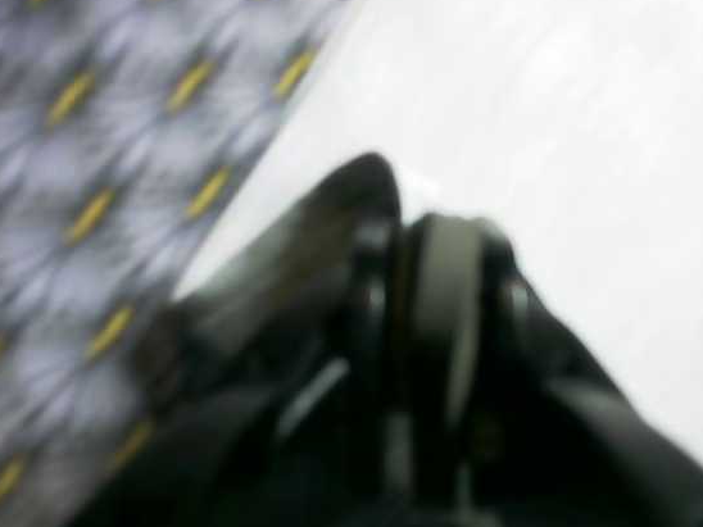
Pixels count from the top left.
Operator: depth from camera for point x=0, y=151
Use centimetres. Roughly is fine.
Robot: It's 17cm away.
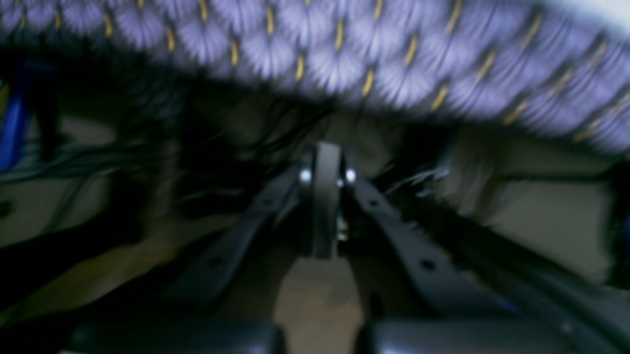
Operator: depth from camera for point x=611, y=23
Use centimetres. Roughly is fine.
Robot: It's 12cm away.
